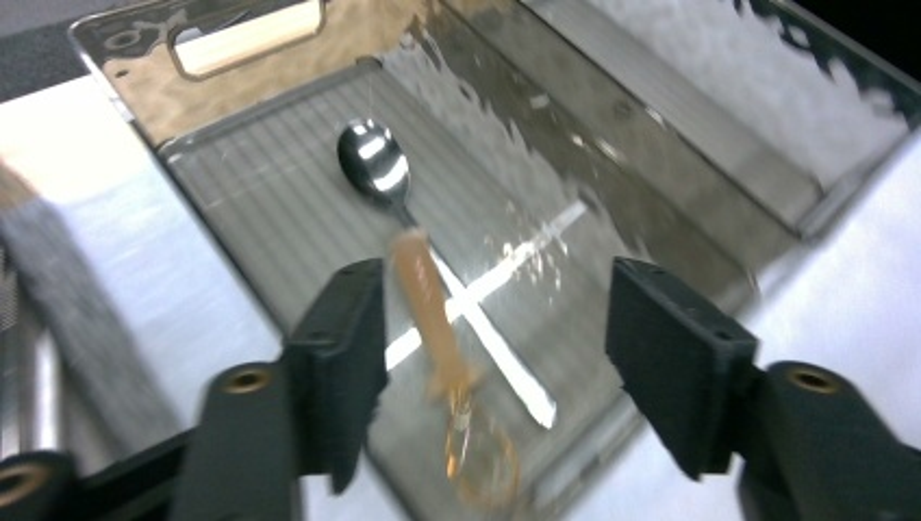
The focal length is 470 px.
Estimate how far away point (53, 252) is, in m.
0.187
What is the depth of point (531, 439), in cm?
21.5
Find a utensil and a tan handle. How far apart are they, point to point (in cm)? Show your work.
Utensil: at (372, 157), depth ≈ 24.7 cm
Tan handle: at (418, 272), depth ≈ 24.4 cm
Offset in the image plane ≈ 6.5 cm
Depth offset = 24.7 - 24.4 = 0.3 cm
Straight-line distance = sqrt(offset in the image plane^2 + depth offset^2) = sqrt(6.5^2 + 0.3^2) = 6.5 cm
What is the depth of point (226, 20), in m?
0.235
